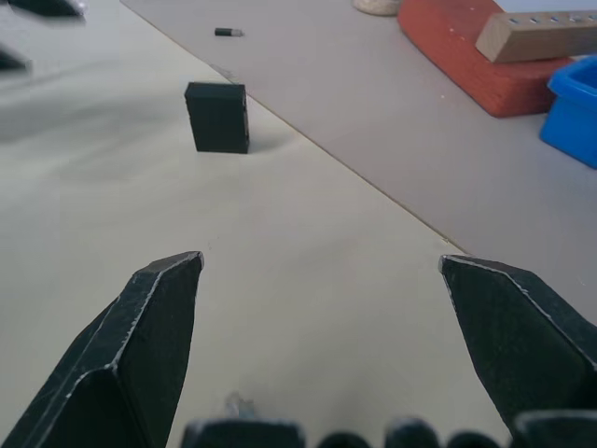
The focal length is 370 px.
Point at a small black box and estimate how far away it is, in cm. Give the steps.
Location: (216, 106)
Edge pixels: (190, 118), (246, 118)
Span in the image = 246 - 190 = 56 px
Physical span ≈ 4.1 cm
Depth = focal length × physical span / span in the image = 370 × 4.1 / 56 = 27.1 cm
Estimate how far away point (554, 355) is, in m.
0.062
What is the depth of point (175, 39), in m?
0.424
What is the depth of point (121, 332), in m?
0.061
